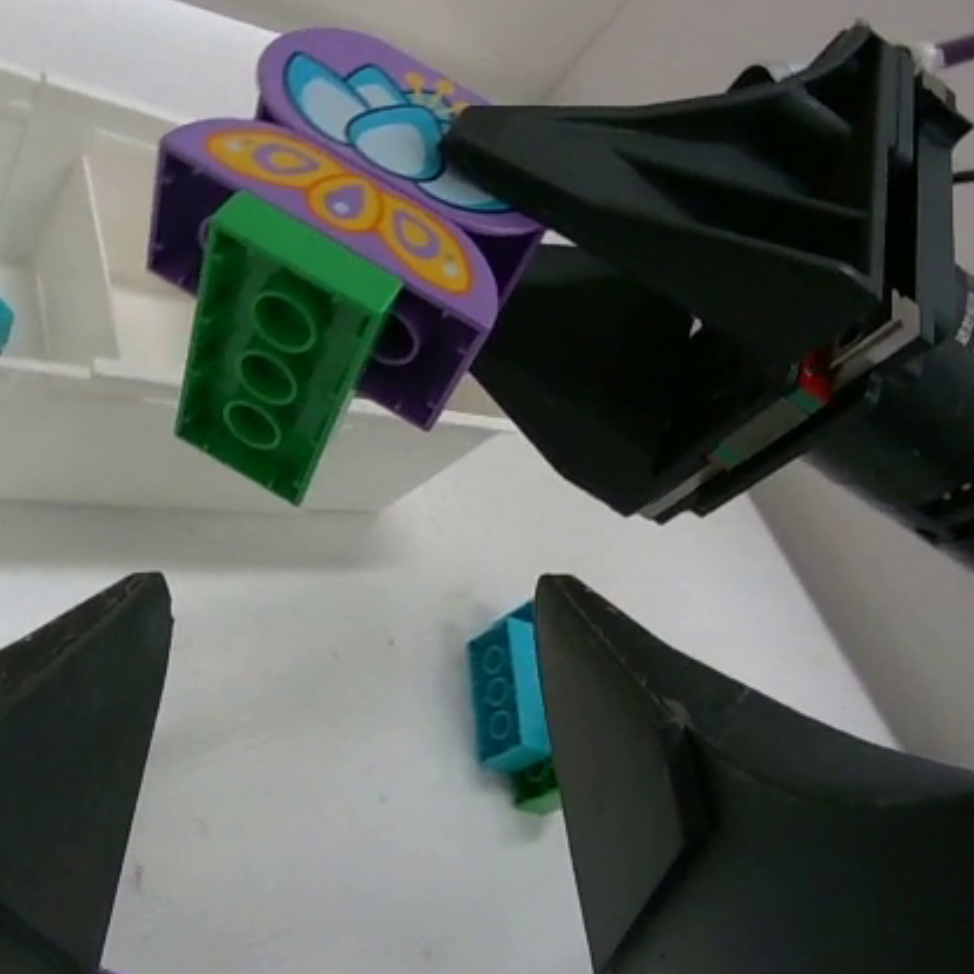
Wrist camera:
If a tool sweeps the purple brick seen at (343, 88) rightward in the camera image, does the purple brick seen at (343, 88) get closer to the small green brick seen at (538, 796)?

Yes

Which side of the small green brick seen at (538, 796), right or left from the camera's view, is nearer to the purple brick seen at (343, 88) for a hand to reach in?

Left

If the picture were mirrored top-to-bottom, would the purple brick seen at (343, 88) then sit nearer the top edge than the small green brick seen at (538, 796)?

No

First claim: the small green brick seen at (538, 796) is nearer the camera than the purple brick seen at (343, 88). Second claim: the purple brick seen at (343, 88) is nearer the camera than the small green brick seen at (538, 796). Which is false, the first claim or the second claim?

The first claim

